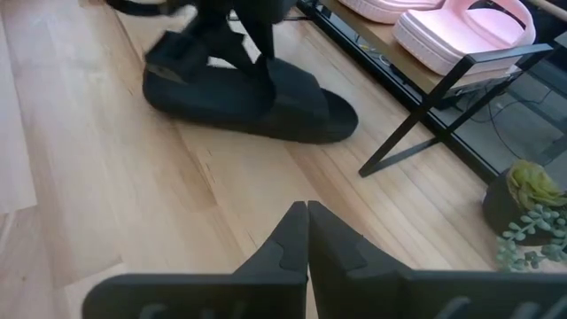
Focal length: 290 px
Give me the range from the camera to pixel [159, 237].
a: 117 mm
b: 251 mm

b

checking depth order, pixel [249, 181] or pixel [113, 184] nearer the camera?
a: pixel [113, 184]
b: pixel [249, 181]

a

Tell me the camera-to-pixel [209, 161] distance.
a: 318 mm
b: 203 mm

a

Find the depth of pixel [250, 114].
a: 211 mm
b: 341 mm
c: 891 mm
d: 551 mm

b

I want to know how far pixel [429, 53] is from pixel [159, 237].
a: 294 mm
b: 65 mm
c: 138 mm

a

